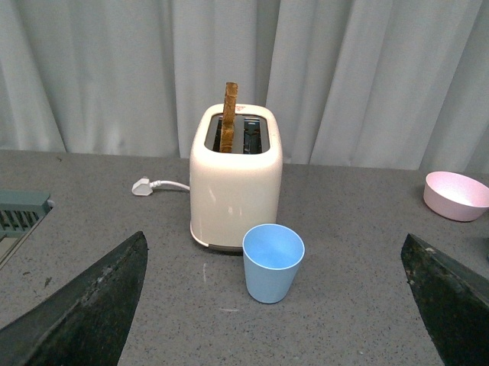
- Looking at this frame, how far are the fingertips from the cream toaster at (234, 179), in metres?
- 0.292 metres
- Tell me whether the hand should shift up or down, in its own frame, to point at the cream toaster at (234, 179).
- down
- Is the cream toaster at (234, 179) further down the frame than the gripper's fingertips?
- no
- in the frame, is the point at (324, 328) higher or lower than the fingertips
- lower
